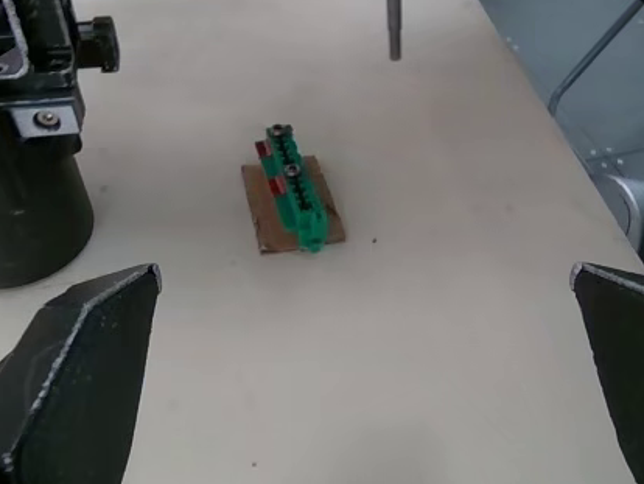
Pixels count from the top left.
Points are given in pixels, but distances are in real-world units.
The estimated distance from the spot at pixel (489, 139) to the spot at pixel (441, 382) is 0.106 meters.
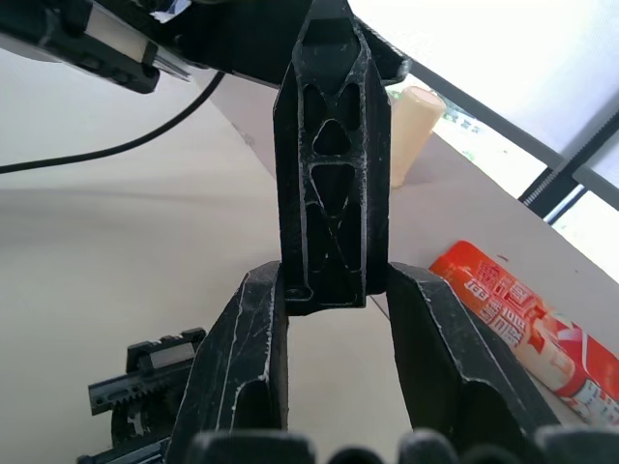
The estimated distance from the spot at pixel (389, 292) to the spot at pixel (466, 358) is 0.031 meters.
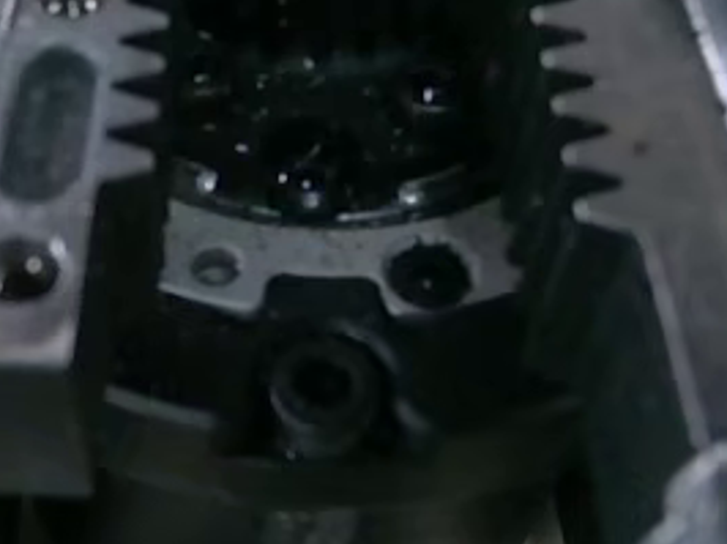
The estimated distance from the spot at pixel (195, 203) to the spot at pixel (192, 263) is 0.004 meters.
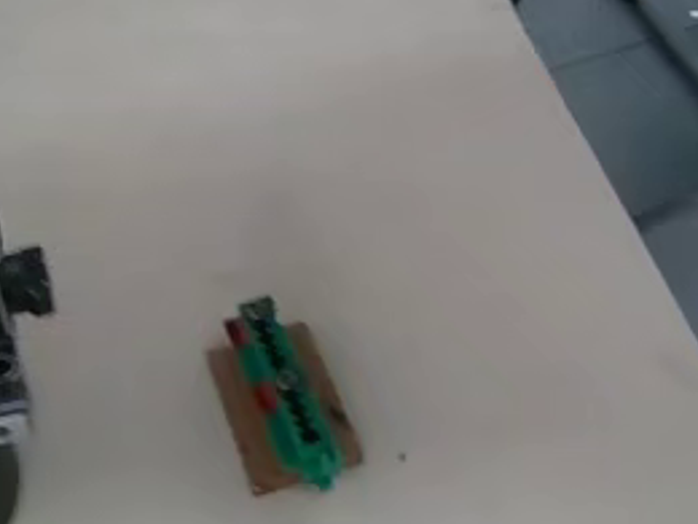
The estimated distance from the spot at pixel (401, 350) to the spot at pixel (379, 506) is 0.041 meters.
